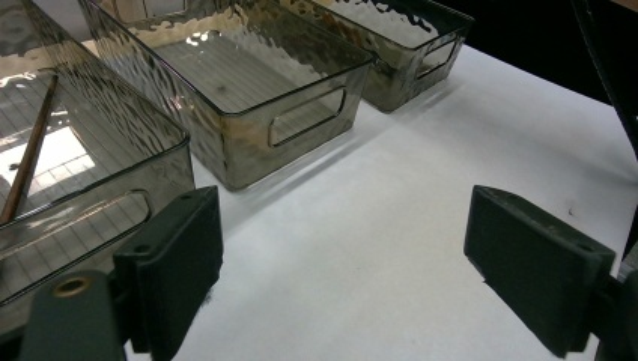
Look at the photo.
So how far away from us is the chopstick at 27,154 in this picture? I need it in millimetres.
249 mm
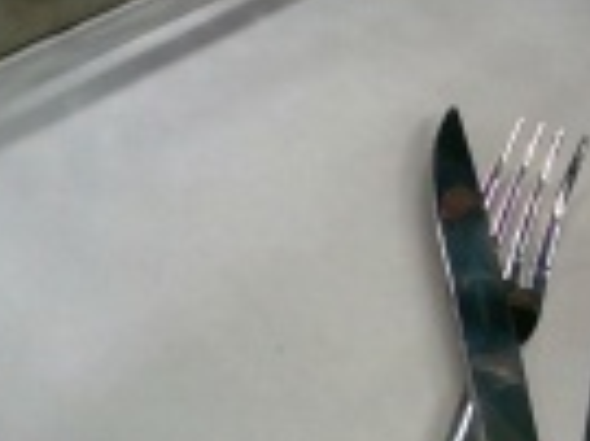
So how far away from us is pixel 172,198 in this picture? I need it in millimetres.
234 mm
